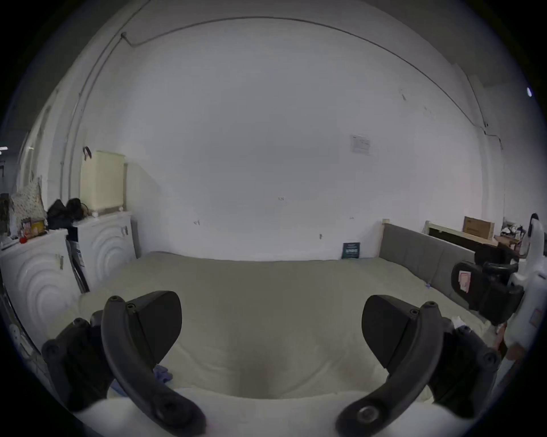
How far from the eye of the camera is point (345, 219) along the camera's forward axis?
1.245m

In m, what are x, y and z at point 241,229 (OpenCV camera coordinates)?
(-0.243, 0.077, 1.193)

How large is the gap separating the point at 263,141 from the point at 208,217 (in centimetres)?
70.4

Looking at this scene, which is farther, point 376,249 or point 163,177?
point 376,249

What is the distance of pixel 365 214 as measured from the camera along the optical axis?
125.2 cm

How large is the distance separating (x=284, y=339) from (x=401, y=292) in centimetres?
69.3

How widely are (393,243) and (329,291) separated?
2.465ft

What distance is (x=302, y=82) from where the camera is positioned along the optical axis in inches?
40.85

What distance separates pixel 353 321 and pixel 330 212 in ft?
2.798

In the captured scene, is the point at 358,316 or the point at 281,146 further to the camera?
the point at 281,146

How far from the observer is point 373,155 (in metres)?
1.178

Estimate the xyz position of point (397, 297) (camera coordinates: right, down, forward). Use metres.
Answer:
(0.653, 0.416, 0.628)

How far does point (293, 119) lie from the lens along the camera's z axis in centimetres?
109.3

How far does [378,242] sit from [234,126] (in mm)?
1562

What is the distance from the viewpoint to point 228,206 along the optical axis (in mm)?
1163

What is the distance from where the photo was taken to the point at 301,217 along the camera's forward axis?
47.80 inches

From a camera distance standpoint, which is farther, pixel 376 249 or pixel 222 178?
pixel 376 249

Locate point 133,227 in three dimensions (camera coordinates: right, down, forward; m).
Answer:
(-1.288, 0.073, 1.114)

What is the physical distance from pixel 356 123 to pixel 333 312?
1412 mm

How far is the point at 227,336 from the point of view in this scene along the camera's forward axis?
1.495 ft

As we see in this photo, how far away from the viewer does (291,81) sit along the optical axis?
1030mm
